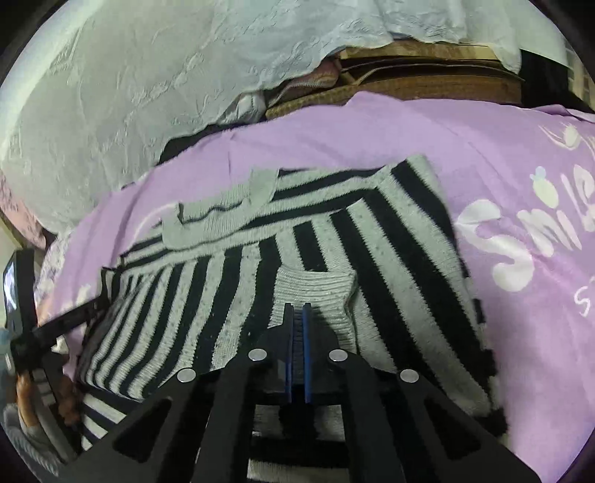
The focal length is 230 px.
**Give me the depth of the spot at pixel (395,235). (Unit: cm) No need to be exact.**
12

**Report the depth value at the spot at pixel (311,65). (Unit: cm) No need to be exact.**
34

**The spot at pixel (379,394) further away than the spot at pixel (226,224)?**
no

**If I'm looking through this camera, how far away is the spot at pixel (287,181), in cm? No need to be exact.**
20

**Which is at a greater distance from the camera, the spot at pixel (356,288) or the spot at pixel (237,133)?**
spot at pixel (237,133)

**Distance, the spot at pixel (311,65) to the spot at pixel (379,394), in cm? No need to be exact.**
49

